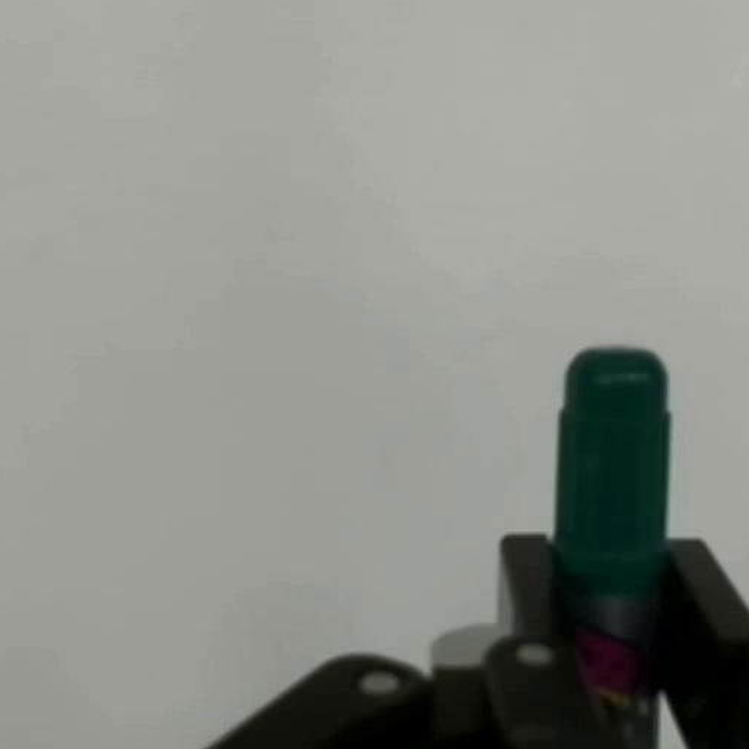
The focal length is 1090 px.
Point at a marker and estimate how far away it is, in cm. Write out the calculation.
Position in the image: (617, 423)
Opposite edges: (557, 556), (665, 561)
Size in the image = √((665 - 557)² + (561 - 556)²) = 108 px
Physical size ≈ 1.6 cm
Depth = focal length · physical size / size in the image = 1090 · 1.6 / 108 = 16.1 cm
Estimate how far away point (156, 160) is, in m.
0.287
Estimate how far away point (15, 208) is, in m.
0.282
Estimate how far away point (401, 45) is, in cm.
29.6
